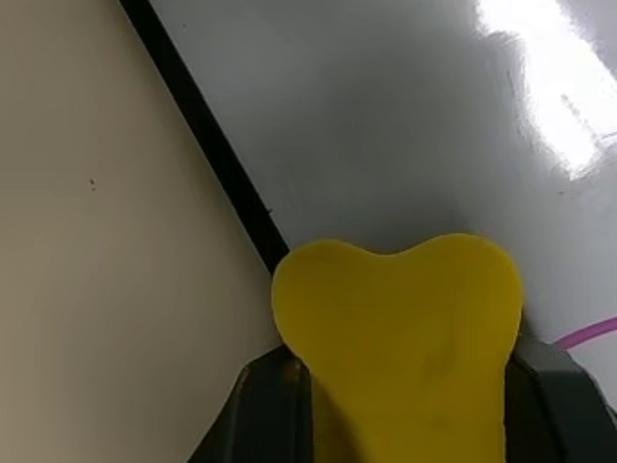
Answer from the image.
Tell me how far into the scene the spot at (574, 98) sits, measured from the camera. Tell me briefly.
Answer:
0.112 metres or so.
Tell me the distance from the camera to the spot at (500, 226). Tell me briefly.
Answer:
0.113 metres.
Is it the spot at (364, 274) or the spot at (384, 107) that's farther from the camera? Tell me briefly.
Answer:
Farther: the spot at (384, 107)
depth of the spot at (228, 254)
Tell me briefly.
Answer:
Close to 0.118 metres.
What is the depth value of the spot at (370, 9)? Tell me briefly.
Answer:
Close to 0.119 metres.
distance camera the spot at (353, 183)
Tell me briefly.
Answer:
0.119 metres.
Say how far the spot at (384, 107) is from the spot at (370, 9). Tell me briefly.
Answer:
0.016 metres or so.
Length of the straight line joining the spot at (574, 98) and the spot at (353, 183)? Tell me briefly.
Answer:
Estimated: 0.037 metres.
